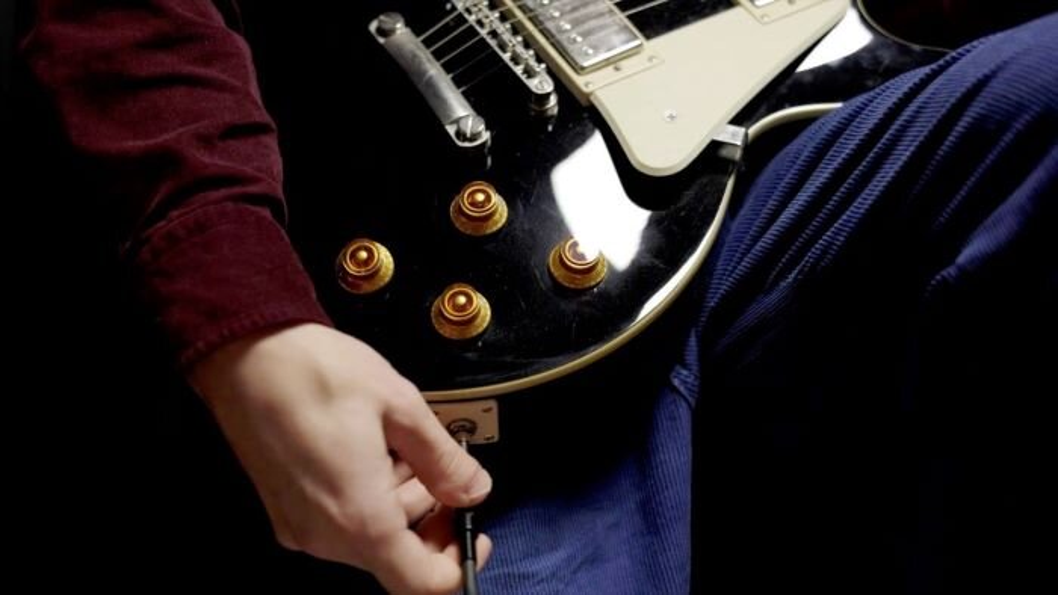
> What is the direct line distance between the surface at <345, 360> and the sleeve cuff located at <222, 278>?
7.6 cm
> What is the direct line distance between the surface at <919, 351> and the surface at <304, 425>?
36.0 cm
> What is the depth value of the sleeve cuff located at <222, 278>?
47.7 cm
